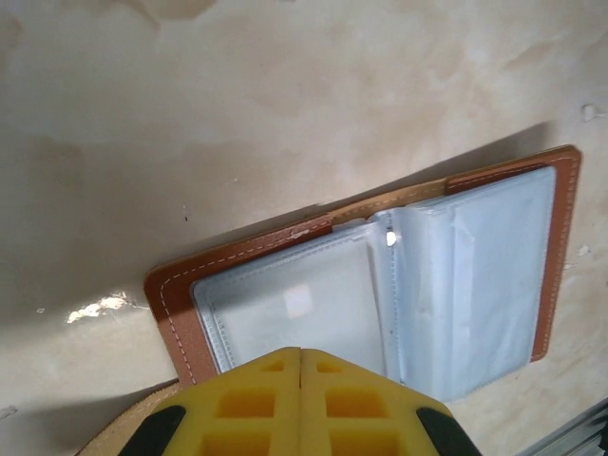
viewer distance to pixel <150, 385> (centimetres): 11.6
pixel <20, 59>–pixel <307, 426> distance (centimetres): 9.1
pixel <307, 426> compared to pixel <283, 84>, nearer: pixel <307, 426>
